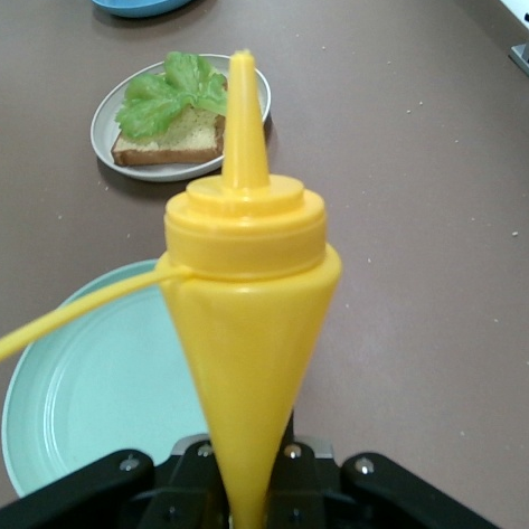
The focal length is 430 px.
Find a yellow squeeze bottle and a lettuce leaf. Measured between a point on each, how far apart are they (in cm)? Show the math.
Yellow squeeze bottle: pixel (245, 229), depth ~ 9.1 cm
Lettuce leaf: pixel (156, 97), depth ~ 46.8 cm
Difference across the image ~ 22.0 cm
Depth difference = 46.8 - 9.1 = 37.7 cm
Straight-line distance = sqrt(difference across the image**2 + depth difference**2) = sqrt(22.0**2 + 37.7**2) = 43.6 cm
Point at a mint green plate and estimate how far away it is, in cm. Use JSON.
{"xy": [103, 386], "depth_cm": 32.5}
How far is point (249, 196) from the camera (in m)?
0.09
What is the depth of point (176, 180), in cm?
43.5
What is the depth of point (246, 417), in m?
0.10
